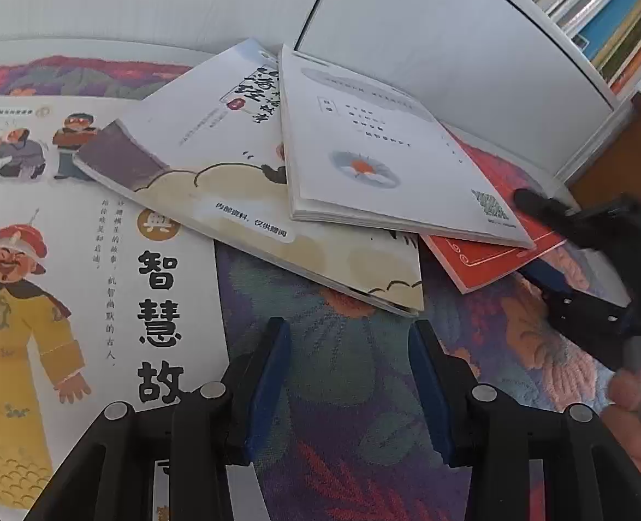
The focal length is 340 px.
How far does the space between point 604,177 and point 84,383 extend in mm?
671

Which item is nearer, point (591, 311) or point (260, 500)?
point (260, 500)

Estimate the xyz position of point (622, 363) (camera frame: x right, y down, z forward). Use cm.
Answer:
(16.5, 6.2, 12.3)

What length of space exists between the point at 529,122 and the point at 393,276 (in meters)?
0.393

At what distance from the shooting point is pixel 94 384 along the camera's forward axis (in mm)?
83

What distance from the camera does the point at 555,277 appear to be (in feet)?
0.611

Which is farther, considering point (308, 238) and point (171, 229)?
point (308, 238)

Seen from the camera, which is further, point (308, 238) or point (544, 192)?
point (544, 192)

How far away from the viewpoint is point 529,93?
0.331 m

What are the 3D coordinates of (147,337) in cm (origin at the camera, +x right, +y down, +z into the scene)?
(-5.8, 2.6, 10.0)

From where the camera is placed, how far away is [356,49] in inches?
11.06

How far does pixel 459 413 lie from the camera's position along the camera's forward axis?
0.071 meters

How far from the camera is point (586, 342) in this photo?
17.1cm

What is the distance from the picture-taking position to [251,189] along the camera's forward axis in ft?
0.493

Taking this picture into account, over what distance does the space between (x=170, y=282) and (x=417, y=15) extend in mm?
314

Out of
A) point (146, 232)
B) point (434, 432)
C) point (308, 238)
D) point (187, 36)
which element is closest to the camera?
point (434, 432)

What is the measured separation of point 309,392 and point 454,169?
0.183 metres

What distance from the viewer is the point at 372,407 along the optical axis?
120 millimetres

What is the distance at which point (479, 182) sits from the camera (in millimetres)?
220

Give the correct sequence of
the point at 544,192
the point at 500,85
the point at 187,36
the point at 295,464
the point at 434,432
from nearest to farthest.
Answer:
1. the point at 434,432
2. the point at 295,464
3. the point at 187,36
4. the point at 500,85
5. the point at 544,192

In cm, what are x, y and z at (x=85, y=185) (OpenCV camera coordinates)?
(-10.3, -3.0, 11.7)

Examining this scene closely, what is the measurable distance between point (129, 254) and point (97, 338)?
0.035 metres

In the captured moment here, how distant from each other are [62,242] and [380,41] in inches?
12.33
